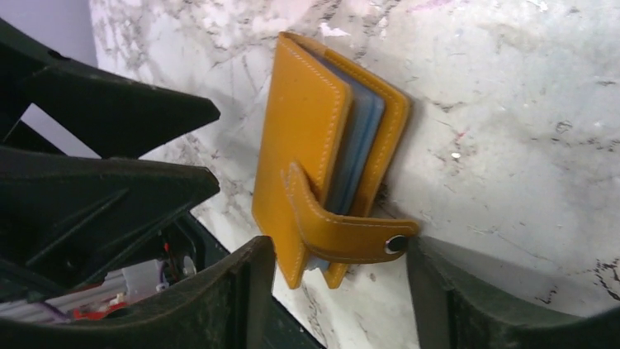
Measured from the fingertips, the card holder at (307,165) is 3.5 cm away.
